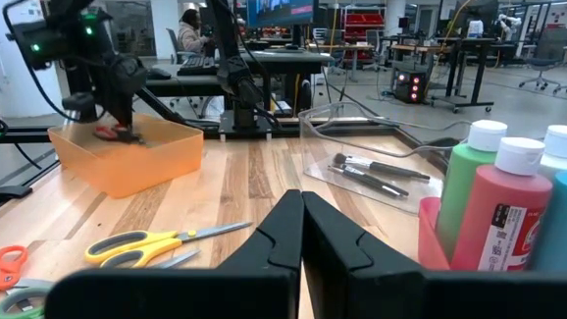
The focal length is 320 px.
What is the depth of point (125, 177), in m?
0.48
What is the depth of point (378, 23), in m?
4.58
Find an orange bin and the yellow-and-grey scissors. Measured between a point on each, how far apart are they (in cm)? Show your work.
Orange bin: pixel (122, 168), depth ≈ 46.9 cm
Yellow-and-grey scissors: pixel (132, 246), depth ≈ 36.1 cm
Offset in the image plane ≈ 10.4 cm
Depth offset = 46.9 − 36.1 = 10.8 cm
Straight-line distance = √(offset in the image plane² + depth offset²) = √(10.4² + 10.8²) = 15.0 cm
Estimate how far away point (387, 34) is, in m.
4.67
